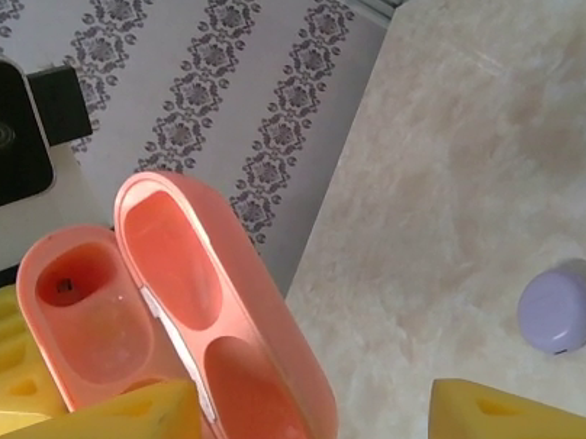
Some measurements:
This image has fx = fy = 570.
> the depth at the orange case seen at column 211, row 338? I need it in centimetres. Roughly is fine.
10 cm from the camera.
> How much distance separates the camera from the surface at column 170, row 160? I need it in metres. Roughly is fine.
Somewhere near 0.77 m.
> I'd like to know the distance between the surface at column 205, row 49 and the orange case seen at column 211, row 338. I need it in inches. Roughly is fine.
Estimated: 29 in.
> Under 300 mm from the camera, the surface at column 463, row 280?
no
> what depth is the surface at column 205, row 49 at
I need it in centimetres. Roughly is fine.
The depth is 78 cm.
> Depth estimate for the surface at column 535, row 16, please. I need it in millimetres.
Maybe 473 mm.
